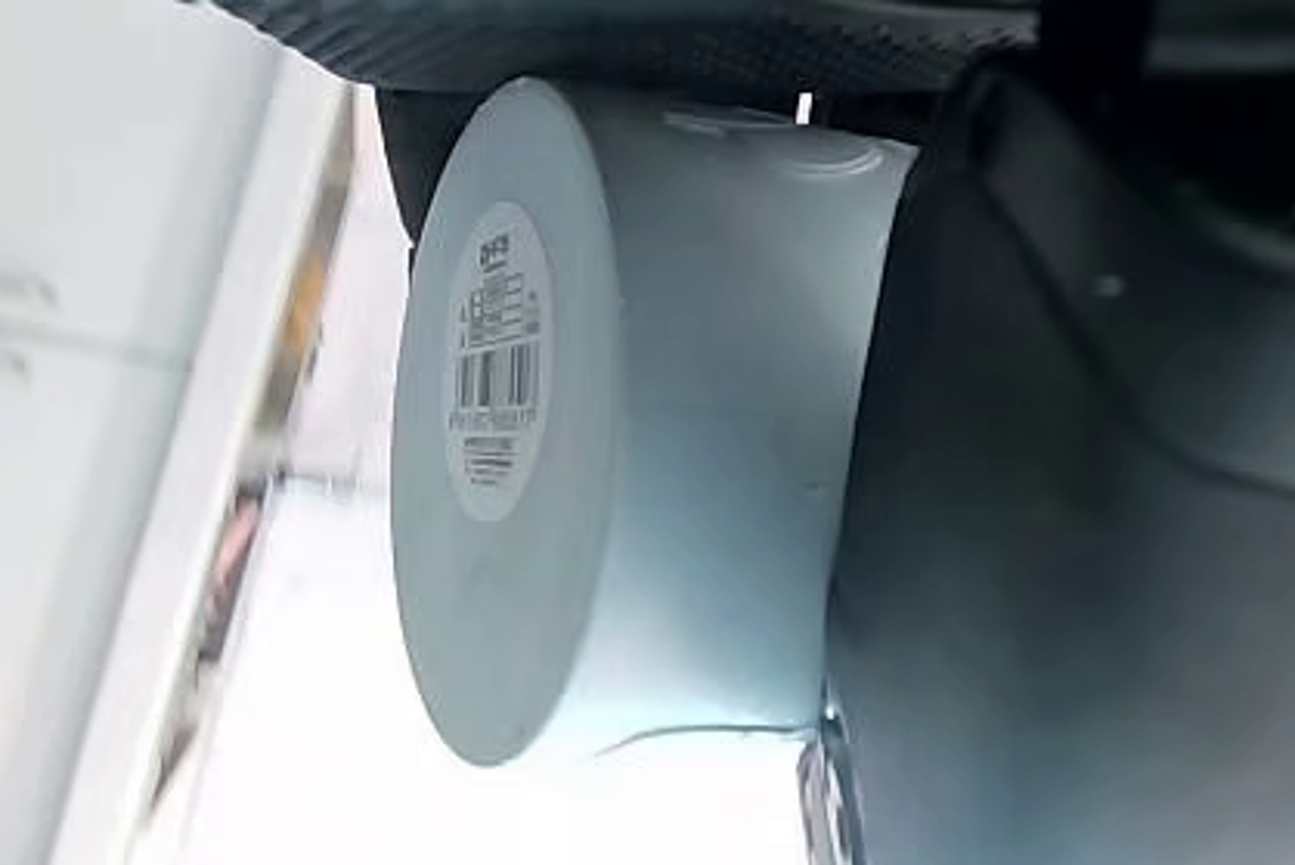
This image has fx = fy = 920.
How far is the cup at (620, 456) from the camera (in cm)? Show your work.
True span ≈ 5.5 cm
Edge pixels: (567, 755), (682, 108)
Apparent span = √((682 - 567)² + (755 - 108)²) = 657 px
Distance from the camera = focal length · true span / apparent span = 920 · 5.5 / 657 = 7.7 cm
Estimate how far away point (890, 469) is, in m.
0.063
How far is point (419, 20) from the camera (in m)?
0.078
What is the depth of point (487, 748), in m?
0.080
